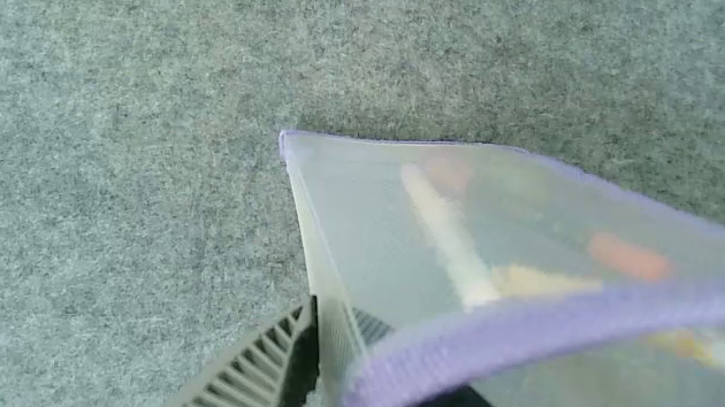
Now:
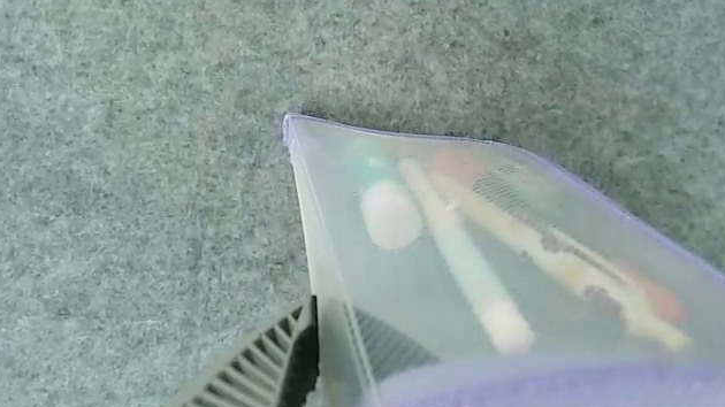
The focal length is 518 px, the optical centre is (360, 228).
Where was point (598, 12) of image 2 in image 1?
[587, 19]
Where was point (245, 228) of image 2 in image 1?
[247, 228]
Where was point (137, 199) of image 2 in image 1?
[142, 200]
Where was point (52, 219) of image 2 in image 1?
[60, 219]
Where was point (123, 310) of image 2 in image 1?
[128, 308]
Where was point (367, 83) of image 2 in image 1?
[365, 88]
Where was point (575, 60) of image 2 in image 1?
[565, 66]
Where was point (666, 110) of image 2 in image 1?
[654, 114]
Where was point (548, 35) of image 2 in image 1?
[539, 42]
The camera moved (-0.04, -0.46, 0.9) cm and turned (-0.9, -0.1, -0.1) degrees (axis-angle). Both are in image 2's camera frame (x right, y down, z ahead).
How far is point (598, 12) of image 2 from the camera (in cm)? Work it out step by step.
Same point in image 1: (587, 19)
Lens distortion: small
Without the rotation = (587, 19) rotated by (0.9, 0.1, 0.1) degrees = (590, 10)
Disparity in x = 590 - 598 = -8 px, too small to triangulate
Depth by eye: about 28.7 cm
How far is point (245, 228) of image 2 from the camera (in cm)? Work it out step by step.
Same point in image 1: (247, 228)
Lens distortion: small
Without the rotation = (247, 228) rotated by (0.9, 0.1, 0.1) degrees = (248, 220)
Disparity in y = 220 - 228 = -8 px, too small to triangulate
Depth by eye: about 27.2 cm
